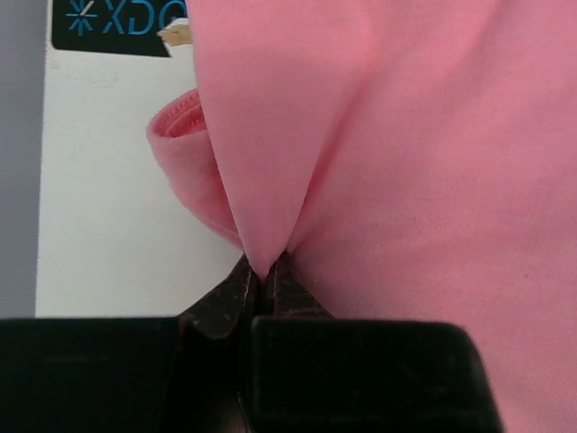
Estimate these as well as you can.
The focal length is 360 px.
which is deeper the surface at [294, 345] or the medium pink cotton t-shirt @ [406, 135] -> The medium pink cotton t-shirt @ [406, 135]
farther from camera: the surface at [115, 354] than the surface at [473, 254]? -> No
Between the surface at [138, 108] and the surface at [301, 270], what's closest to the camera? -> The surface at [301, 270]
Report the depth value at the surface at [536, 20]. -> Around 4in
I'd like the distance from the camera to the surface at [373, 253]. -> Around 5in
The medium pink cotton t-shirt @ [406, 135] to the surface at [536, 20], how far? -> Around 2in
